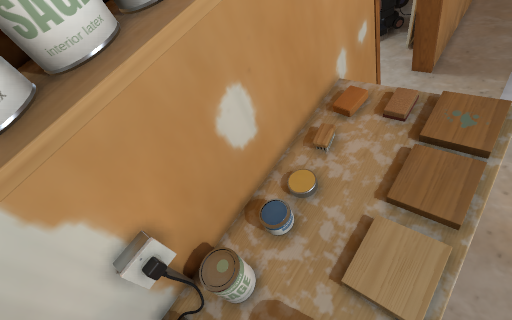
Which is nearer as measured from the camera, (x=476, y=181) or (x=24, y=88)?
(x=24, y=88)

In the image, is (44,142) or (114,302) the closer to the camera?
(44,142)

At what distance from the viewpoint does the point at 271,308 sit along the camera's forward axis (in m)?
0.632

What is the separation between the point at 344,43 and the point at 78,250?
0.934 meters

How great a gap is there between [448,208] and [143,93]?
643 mm

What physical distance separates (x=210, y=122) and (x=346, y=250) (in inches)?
16.42

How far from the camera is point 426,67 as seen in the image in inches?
79.61

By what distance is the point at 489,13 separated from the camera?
7.199ft

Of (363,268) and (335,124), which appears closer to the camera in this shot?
(363,268)

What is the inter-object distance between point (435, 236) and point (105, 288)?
675 mm

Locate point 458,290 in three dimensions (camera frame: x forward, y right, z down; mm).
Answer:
(1254, 879, 567)

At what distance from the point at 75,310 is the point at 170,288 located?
21.5cm

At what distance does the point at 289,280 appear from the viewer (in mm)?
655

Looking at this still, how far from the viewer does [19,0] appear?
23.7cm

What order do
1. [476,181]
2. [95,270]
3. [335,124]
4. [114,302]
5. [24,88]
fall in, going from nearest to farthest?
[24,88]
[95,270]
[114,302]
[476,181]
[335,124]

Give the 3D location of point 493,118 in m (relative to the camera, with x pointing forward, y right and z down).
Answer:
(0.693, 0.570, -0.100)

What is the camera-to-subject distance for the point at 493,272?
1.250m

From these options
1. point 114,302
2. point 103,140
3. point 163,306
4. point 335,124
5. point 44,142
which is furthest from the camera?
point 335,124

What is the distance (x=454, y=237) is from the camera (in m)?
0.596

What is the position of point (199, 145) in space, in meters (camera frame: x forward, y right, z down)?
(0.621, -0.122, -0.031)

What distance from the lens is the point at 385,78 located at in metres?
2.153

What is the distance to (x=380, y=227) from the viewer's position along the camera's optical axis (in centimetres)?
63.0

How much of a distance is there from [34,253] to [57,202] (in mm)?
84
